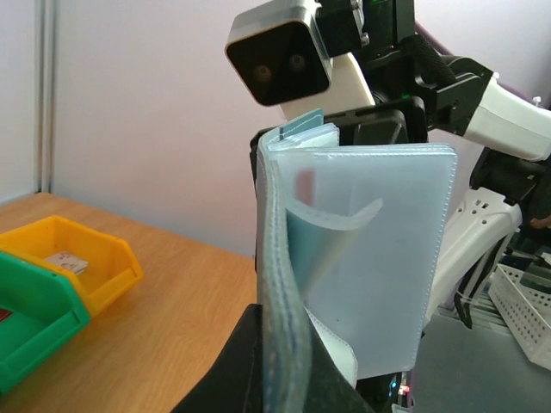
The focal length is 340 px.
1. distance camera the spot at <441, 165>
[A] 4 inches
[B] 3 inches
[A]
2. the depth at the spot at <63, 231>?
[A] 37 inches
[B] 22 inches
[B]
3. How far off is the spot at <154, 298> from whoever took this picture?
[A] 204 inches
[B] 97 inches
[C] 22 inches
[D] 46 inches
[C]
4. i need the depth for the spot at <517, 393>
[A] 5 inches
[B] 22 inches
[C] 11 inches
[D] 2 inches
[B]
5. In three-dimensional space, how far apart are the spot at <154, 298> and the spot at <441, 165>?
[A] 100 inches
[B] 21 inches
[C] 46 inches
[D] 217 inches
[B]
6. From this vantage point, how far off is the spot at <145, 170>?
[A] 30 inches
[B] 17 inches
[A]
